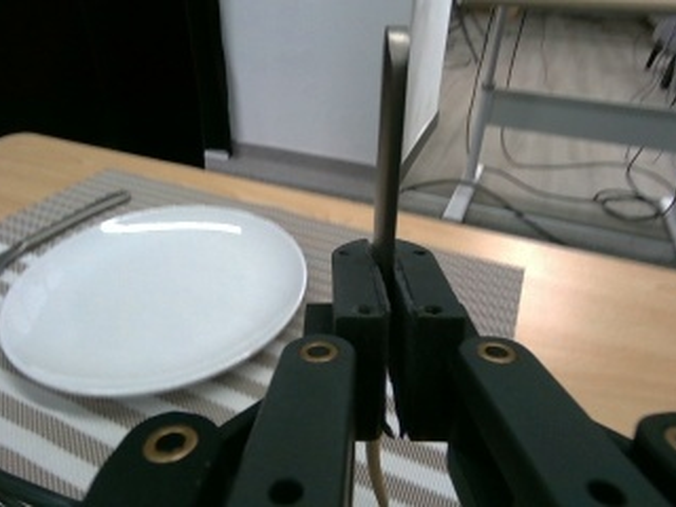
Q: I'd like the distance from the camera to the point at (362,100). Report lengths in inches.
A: about 69 in
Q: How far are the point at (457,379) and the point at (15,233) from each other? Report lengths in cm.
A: about 45 cm
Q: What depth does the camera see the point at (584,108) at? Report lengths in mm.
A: about 1584 mm
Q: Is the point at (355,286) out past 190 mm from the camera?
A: no
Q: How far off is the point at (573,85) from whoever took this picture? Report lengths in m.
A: about 2.98 m
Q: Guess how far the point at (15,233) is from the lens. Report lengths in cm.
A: about 40 cm
